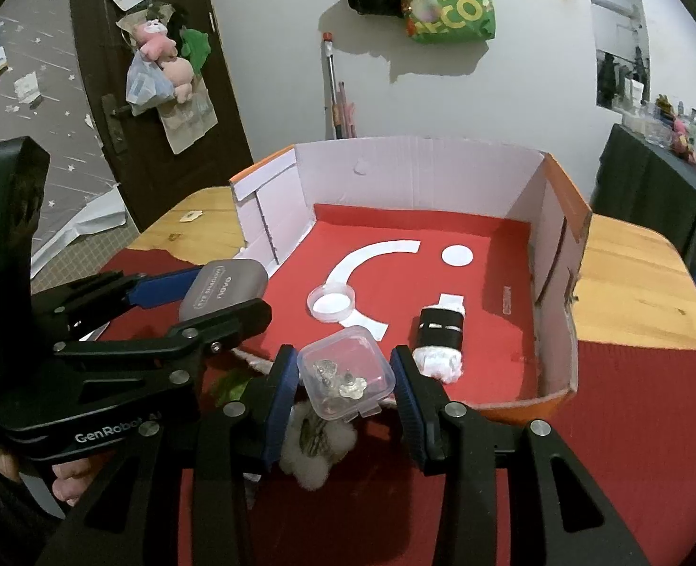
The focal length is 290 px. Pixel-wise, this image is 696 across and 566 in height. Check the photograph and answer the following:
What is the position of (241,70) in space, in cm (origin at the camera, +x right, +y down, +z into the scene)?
(-55.3, -111.4, 116.5)

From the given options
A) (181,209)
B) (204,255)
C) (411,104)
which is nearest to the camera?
(204,255)

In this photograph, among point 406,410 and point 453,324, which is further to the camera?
point 453,324

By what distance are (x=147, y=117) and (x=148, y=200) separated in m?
0.369

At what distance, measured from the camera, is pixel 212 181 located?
131.8cm

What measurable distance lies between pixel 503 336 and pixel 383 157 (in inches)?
8.33

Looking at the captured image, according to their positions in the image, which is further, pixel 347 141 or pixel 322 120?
pixel 322 120

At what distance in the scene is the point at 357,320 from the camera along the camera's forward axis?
24.2 centimetres

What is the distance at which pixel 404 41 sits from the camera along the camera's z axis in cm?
85.5

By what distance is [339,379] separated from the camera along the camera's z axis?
108 mm

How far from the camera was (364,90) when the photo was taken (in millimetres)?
1078

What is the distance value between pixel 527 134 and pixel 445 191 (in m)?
1.044

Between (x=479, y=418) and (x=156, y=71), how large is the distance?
1367 mm

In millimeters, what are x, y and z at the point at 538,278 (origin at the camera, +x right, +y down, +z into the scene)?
(174, -4, 227)

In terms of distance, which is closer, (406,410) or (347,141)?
(406,410)

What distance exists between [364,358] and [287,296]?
0.178 m

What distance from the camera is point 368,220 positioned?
33.9cm

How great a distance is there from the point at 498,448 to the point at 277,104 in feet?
5.200

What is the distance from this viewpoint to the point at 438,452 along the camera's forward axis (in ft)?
0.213

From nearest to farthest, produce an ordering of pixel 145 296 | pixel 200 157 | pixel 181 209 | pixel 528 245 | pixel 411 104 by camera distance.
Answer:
pixel 145 296
pixel 528 245
pixel 181 209
pixel 411 104
pixel 200 157

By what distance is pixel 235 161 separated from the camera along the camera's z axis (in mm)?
1443

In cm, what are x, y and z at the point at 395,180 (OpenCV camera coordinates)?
(5.2, -11.0, 29.9)

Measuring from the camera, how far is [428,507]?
128 mm
